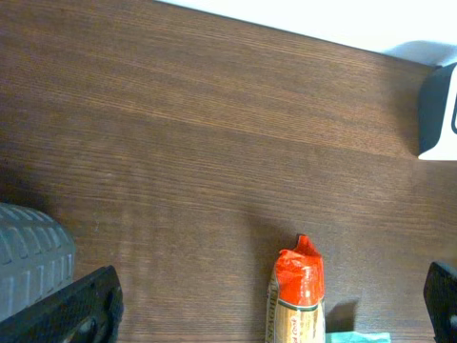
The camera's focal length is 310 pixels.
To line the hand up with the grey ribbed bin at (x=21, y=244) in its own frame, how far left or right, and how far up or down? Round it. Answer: 19 cm left / 8 cm down
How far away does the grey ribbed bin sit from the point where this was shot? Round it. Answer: 23 cm
